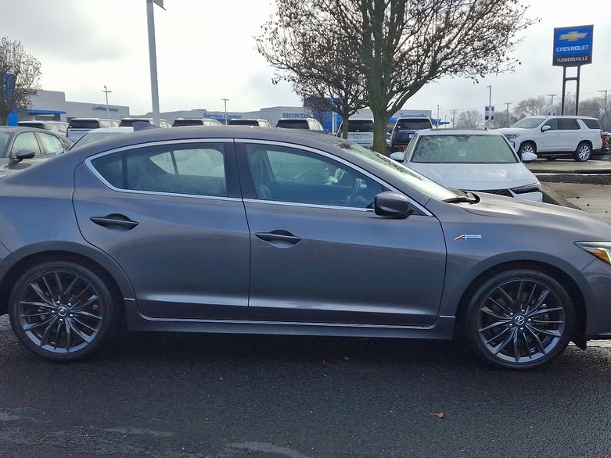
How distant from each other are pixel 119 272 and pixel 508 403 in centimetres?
259

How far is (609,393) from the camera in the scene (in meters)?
4.17

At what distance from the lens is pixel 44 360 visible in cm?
457

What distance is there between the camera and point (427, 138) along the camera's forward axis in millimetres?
11166

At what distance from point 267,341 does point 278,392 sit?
41.2 inches

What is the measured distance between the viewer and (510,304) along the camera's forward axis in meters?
4.43

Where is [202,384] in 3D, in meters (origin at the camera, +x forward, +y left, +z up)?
(4.24, 0.66, -1.00)

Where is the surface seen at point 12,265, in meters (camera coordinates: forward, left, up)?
(4.45, 1.98, -0.25)

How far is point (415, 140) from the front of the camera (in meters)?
11.2

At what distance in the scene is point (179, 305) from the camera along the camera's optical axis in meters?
4.44

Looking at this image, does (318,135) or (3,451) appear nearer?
(3,451)

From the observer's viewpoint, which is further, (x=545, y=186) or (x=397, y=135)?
(x=397, y=135)

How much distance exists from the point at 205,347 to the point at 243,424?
1.39m

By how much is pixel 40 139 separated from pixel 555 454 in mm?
10649

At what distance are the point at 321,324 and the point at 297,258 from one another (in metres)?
0.48

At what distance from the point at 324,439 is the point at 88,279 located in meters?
1.98

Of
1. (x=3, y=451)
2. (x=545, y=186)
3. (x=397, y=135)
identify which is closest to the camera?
(x=3, y=451)

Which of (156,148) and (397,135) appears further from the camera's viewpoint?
(397,135)

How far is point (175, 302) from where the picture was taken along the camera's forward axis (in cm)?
443

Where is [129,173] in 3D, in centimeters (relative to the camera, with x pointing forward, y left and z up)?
(461, 123, 39)

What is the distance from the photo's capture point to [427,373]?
176 inches

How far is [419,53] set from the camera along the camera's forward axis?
22.3 metres

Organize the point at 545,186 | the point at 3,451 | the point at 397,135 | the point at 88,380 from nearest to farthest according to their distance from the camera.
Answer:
the point at 3,451
the point at 88,380
the point at 545,186
the point at 397,135
